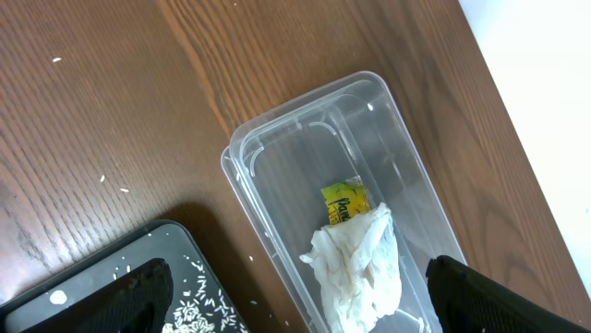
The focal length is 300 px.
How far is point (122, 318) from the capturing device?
0.242 feet

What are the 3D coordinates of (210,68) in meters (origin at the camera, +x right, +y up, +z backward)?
(-0.089, 0.101, -0.306)

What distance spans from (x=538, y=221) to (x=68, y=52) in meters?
0.600

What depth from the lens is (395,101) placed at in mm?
364

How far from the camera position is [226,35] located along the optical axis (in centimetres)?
31.3

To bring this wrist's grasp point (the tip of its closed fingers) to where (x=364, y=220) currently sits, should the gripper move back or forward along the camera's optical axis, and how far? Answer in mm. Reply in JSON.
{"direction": "forward", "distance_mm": 204}

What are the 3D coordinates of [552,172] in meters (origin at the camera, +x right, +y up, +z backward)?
(0.346, -0.007, -0.400)

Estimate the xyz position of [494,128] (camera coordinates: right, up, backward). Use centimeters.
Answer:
(27.0, 5.3, -40.5)

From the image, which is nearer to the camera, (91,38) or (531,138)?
(91,38)

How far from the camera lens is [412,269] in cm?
35.6

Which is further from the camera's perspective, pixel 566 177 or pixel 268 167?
pixel 566 177

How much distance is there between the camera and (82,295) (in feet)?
0.868

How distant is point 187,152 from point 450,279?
0.268 m

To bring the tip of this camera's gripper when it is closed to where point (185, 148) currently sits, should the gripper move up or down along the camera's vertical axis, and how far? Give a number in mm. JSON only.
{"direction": "up", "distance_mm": 52}

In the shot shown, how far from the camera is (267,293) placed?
31.3 cm

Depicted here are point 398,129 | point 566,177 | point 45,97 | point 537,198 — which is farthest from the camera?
point 537,198

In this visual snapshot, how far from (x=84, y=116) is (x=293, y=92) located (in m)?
0.203

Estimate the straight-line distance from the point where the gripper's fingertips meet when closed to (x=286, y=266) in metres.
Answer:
0.235

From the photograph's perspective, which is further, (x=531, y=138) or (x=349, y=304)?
(x=531, y=138)

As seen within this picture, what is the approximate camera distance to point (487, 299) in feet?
0.217

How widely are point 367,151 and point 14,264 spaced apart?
352 mm

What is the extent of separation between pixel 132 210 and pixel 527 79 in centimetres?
47.8

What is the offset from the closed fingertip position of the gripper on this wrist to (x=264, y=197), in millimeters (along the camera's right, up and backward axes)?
(-33, 2, -220)

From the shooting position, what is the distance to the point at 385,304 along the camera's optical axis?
312mm

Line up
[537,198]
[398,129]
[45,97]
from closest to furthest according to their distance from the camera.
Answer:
[45,97]
[398,129]
[537,198]

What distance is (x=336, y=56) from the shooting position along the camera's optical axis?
346 millimetres

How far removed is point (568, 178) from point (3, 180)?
62.2 centimetres
